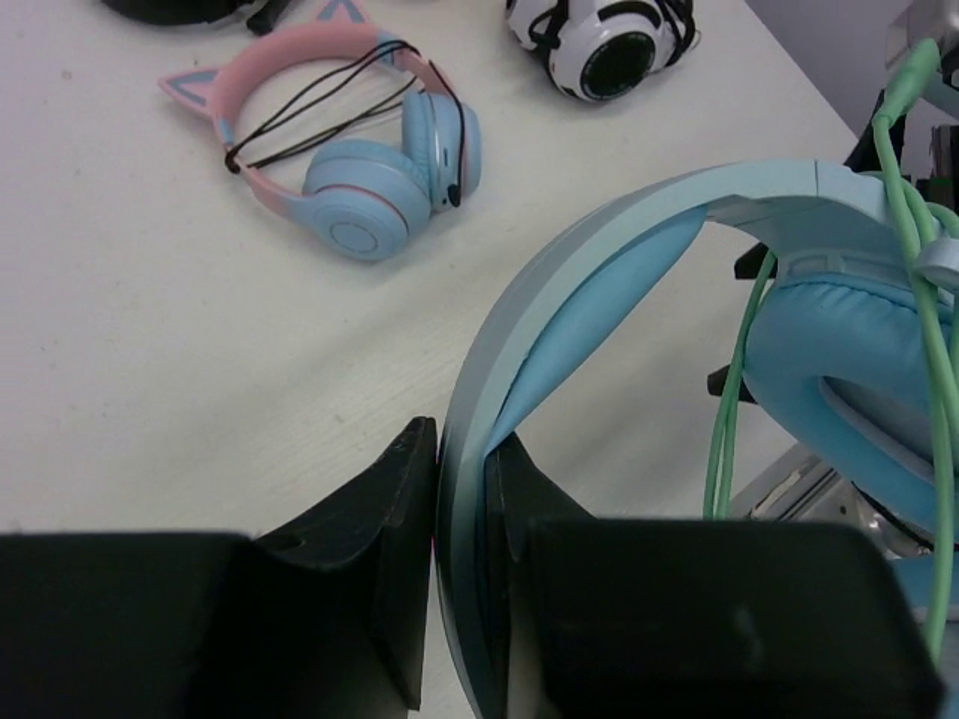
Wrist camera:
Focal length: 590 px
- If the gripper always grabs whichever remaining object is closest to the camera, would it grab the light blue headphones located at (833, 351) later than the padded cup located at (364, 186)?
A) yes B) no
- B
- If sunlight bounced off a mirror at the light blue headphones located at (833, 351) and landed on the headband located at (340, 33), which way in the frame would the reflected light travel, right or left?
A) left B) right
- A
- Quick one: tapping the headband located at (340, 33) to move it nearer the light blue headphones located at (833, 351). left or right side, as seen in the image?
A) right B) left
- B
- Considering only the light blue headphones located at (833, 351) and the headband located at (340, 33), is the headband located at (340, 33) in the background or the foreground?
A) the background B) the foreground
- A
